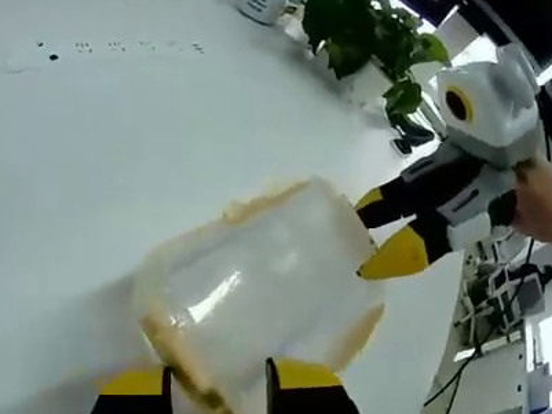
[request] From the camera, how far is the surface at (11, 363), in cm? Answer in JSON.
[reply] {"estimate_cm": 9.3}
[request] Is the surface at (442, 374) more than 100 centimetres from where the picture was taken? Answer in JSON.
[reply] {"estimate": true}
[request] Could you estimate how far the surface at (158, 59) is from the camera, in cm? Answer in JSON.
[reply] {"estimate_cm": 30.4}
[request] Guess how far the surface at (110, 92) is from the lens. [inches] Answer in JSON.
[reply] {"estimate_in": 9.2}
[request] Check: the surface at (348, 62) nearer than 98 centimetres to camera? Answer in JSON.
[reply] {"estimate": true}
